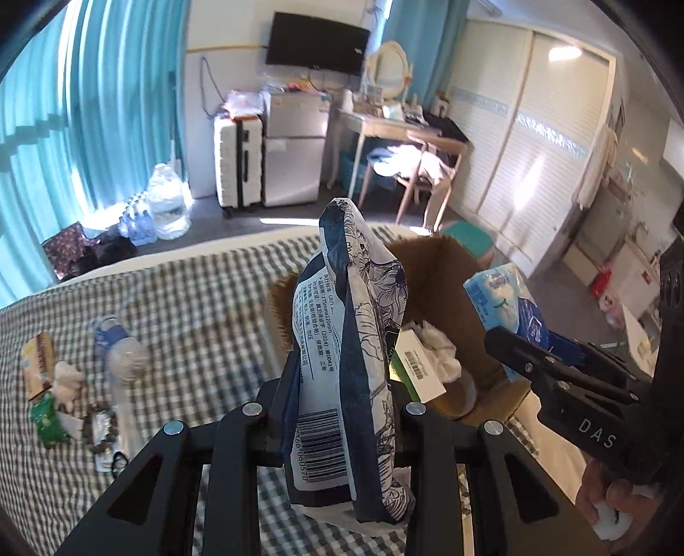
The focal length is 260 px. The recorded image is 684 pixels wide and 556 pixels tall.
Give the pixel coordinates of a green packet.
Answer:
(49,421)

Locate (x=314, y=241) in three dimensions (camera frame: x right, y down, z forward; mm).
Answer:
(-33, -101, 503)

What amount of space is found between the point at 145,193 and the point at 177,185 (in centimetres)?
38.5

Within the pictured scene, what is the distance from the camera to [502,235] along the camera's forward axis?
6.099 ft

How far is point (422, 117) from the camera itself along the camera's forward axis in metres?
1.68

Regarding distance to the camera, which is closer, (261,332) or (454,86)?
(261,332)

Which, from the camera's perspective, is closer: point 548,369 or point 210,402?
point 548,369

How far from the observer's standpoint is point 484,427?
0.213 feet

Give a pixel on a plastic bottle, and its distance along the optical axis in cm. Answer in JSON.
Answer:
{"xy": [119, 359], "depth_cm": 25.2}

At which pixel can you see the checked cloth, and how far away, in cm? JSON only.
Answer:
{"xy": [192, 299], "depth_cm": 36.6}

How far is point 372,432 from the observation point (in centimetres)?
6.7

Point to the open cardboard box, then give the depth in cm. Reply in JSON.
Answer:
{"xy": [444, 265], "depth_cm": 35.5}

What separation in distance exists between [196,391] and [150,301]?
173mm

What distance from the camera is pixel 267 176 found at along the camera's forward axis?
154.1 centimetres

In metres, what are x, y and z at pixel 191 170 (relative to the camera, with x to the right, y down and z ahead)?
(-1.032, -0.901, 1.582)

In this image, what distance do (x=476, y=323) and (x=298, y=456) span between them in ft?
1.08

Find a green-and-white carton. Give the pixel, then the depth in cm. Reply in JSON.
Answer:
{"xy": [417, 364], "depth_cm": 28.2}

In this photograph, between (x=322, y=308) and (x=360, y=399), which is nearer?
(x=360, y=399)

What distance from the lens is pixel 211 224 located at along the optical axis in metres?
1.52

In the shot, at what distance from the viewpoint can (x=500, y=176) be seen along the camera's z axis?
5.552 ft

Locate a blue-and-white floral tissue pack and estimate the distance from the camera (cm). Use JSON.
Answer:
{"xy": [351, 350], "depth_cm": 8.1}

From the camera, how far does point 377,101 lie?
1593 mm

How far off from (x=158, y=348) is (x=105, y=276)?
8.03 inches
